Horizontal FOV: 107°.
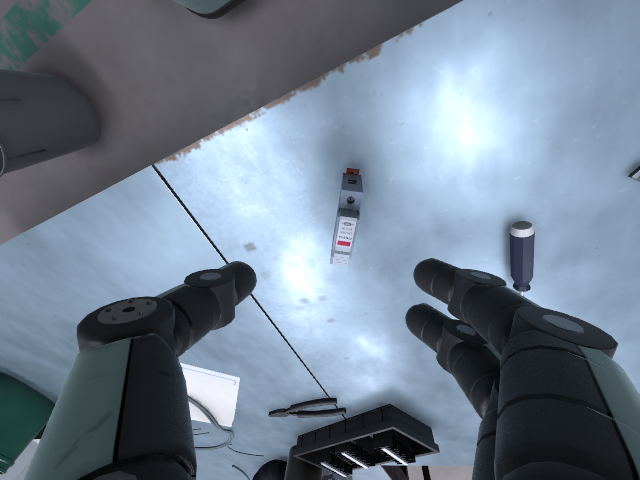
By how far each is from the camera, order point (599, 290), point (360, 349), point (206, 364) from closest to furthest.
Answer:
point (599, 290), point (360, 349), point (206, 364)

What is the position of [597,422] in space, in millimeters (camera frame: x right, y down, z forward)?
(49, 32, 42)

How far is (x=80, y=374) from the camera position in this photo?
61mm

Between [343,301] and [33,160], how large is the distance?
85.8cm

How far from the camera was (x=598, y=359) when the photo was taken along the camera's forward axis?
60 millimetres

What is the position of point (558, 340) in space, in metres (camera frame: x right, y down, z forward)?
(0.067, 0.028, 0.067)

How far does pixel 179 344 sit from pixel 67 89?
969mm

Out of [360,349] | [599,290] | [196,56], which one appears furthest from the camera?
[196,56]

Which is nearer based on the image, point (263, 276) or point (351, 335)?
point (263, 276)

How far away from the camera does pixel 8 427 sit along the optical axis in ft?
1.875

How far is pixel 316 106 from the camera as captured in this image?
0.203 m

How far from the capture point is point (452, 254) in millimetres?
266

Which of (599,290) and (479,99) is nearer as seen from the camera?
(479,99)

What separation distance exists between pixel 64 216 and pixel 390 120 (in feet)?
1.319

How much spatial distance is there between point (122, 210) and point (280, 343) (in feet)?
0.958

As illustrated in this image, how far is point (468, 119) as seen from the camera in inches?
7.70

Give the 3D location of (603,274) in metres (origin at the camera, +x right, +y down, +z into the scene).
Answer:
(0.311, 0.038, 0.259)

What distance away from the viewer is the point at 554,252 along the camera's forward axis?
251 mm

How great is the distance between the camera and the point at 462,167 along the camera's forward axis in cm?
21.6

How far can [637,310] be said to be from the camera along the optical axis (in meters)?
0.280

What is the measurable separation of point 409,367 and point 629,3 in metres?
0.438

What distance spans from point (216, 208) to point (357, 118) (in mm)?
177
